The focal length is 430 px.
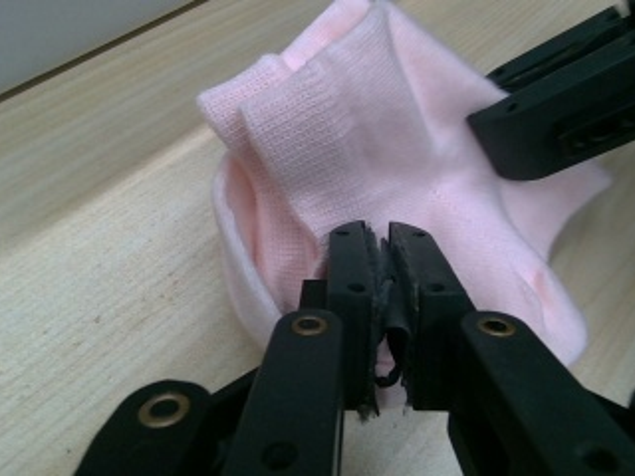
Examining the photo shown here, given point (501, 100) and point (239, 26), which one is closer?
point (501, 100)

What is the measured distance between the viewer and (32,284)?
0.110 meters

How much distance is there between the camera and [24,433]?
3.81 inches

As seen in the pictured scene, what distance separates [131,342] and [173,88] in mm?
82

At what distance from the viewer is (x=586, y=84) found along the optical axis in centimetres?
8.3

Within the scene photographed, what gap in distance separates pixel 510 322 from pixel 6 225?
0.402 ft

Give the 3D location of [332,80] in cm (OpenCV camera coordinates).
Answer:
(0.3, -3.0, 8.1)

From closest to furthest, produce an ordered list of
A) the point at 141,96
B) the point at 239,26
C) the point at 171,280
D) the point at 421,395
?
1. the point at 421,395
2. the point at 171,280
3. the point at 141,96
4. the point at 239,26

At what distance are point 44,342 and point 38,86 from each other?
80 mm

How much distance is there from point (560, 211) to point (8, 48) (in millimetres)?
157

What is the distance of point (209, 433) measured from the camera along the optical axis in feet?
0.187

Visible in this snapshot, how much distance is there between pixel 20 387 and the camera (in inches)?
3.95

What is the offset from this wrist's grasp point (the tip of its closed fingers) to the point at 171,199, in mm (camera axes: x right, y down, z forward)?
(-57, -19, 13)

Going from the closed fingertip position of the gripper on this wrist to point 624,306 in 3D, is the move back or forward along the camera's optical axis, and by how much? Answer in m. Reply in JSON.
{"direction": "forward", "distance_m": 0.021}

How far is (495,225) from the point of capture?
0.094m

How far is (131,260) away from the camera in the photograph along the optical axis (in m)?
0.117

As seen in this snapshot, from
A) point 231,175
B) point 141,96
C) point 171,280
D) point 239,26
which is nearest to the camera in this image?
point 231,175

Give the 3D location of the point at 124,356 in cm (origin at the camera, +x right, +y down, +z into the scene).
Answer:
(-4.7, 2.9, 10.6)

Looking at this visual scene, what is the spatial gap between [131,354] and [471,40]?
17.3 centimetres

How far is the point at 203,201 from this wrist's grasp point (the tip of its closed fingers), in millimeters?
54

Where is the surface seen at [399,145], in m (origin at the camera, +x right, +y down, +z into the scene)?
(0.018, -0.020, 0.092)

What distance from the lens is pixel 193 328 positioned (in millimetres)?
112

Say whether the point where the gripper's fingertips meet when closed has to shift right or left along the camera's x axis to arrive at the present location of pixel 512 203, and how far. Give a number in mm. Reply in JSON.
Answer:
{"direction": "right", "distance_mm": 33}

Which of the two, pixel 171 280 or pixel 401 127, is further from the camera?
pixel 171 280

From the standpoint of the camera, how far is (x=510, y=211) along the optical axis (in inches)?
4.07

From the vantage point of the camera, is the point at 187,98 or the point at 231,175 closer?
the point at 231,175

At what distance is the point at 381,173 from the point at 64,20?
0.104 metres
